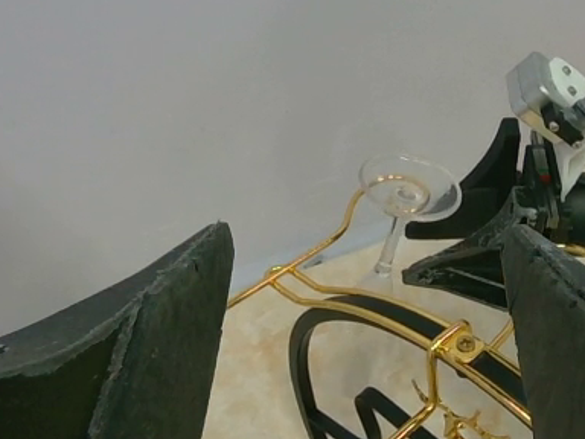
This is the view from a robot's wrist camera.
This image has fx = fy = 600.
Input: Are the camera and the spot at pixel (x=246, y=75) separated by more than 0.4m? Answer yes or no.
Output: Yes
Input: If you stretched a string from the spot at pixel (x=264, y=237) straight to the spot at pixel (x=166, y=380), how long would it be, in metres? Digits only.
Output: 0.590
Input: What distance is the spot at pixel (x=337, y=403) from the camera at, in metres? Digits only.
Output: 0.566
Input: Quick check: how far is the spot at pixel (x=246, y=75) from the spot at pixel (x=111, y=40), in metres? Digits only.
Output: 0.122
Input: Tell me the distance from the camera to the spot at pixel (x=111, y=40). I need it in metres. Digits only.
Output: 0.507
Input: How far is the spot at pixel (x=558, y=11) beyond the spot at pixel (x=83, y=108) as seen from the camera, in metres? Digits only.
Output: 0.093
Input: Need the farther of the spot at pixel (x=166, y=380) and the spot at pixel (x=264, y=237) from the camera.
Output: spot at pixel (x=264, y=237)
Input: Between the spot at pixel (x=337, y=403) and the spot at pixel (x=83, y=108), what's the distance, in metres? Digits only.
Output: 0.350
